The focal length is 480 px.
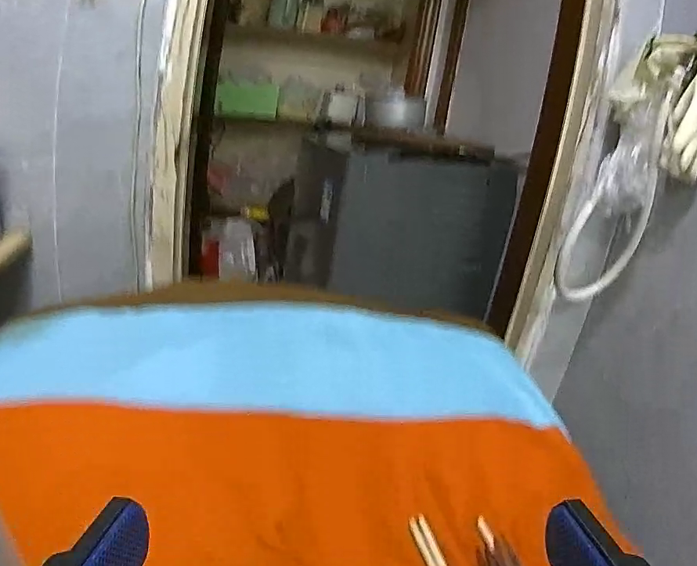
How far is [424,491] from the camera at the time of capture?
29.2 centimetres

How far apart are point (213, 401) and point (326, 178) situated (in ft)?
3.25

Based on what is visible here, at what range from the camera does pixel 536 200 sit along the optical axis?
0.93 m

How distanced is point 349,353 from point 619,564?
0.36 meters

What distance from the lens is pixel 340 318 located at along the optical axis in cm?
47.5

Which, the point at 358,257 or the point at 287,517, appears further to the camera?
the point at 358,257

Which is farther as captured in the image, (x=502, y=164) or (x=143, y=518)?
(x=502, y=164)

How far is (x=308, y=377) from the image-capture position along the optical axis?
384mm

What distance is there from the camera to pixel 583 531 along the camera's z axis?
85 mm

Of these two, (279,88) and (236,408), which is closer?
(236,408)

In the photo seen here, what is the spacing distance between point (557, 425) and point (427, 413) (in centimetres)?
14.6

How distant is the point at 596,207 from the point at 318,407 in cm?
61.3

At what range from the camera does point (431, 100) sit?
6.196 feet

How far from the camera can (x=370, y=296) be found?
1268 mm

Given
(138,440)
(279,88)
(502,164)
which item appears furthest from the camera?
(279,88)

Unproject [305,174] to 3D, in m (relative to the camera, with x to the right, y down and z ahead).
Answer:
(-0.131, -0.340, 1.470)

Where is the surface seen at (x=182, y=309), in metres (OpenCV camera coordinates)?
(-0.163, 0.023, 0.454)

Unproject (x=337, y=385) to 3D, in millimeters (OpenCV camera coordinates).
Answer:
(-9, 82, 382)

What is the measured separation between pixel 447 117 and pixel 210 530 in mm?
1849

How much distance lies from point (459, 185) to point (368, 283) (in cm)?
35.1

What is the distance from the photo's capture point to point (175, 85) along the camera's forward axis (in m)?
0.66

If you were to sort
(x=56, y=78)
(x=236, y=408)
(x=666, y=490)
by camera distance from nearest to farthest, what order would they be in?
(x=236, y=408) → (x=56, y=78) → (x=666, y=490)

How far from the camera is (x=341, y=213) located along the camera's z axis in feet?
3.77
